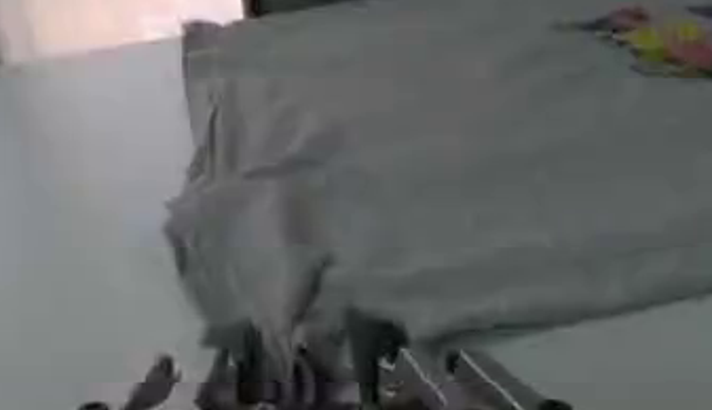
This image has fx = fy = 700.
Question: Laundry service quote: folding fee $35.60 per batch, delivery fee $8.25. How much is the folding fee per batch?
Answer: The folding fee is $35.60 per batch.

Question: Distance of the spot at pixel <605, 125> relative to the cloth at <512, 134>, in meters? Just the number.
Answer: 0.041

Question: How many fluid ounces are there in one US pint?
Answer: There are 16 US fluid ounces in one US pint.

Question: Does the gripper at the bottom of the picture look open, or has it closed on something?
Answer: Closed on the grey fabric

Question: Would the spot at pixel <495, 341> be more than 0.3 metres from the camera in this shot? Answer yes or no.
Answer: No.

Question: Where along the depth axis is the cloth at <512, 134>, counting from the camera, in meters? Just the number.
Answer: 0.333

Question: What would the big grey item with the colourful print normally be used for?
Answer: Wearing as clothing

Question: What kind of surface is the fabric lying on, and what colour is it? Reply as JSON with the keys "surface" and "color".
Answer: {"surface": "smooth, plain surface", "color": "white or pale grey"}

